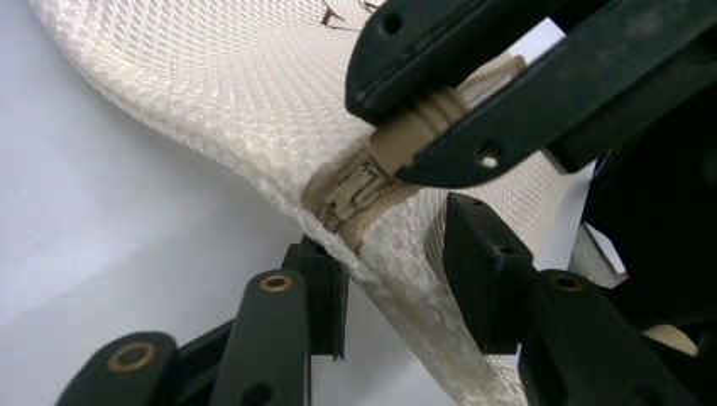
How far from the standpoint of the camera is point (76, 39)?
0.090m

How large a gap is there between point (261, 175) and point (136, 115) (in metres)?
0.041

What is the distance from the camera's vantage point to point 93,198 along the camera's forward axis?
94 millimetres

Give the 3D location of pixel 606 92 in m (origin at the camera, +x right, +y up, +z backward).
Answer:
(0.027, 0.012, -0.040)

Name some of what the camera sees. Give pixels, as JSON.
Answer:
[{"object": "beige zipper slider", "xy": [350, 190]}]

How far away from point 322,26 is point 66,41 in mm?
110

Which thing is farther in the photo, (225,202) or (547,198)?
(547,198)

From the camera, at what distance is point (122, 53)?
9.7 centimetres

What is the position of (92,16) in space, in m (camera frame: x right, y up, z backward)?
(-0.070, 0.049, -0.096)

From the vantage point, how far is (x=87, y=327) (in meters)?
0.081

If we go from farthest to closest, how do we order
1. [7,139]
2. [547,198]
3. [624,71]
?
[547,198] → [7,139] → [624,71]

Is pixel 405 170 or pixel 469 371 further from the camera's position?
pixel 469 371

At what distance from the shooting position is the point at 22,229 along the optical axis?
8.4 centimetres

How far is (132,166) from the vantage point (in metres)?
0.103

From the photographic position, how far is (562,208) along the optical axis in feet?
0.688

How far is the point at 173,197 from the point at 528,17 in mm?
97

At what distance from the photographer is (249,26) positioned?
0.143m

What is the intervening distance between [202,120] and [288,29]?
0.097m
